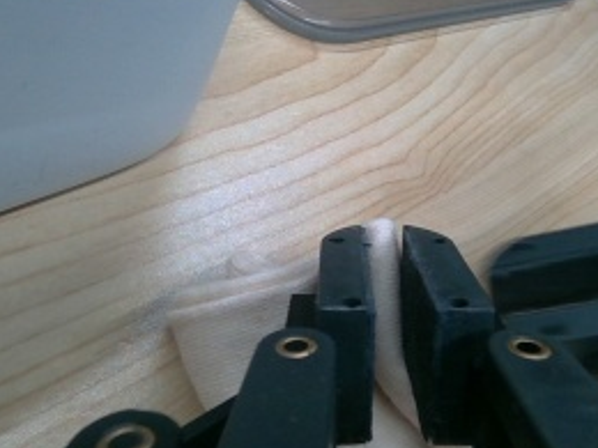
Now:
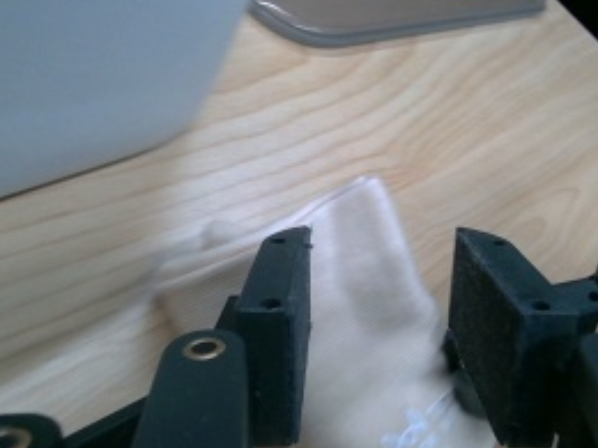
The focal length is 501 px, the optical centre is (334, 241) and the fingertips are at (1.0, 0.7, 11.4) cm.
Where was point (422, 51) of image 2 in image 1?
[443, 45]
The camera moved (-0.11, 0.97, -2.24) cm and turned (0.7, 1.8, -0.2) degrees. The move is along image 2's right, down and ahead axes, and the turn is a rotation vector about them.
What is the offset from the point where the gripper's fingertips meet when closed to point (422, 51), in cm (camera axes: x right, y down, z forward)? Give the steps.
Match in image 1: (443, 45)
Lens distortion: small
Corrected for the turn = (443, 45) rotated by (-0.7, -1.8, 0.2) degrees = (427, 54)
Parallax in x = 427 - 422 = 5 px, too small to triangulate
Depth by eye: about 27.4 cm
Right of the camera = (x - centre x) * depth / focal length = (422 - 334) * 27.4 / 501 = 4.8 cm
Down from the camera = (y - centre y) * depth / focal length = (51 - 241) * 27.4 / 501 = -10.4 cm
From the fingertips = (right, down, depth) - fingertips = (4.8, -10.4, 27.4) - (1.0, 0.7, 11.4) = (3.8, -11.1, 16.0) cm
Is that point where the fingertips would close? no
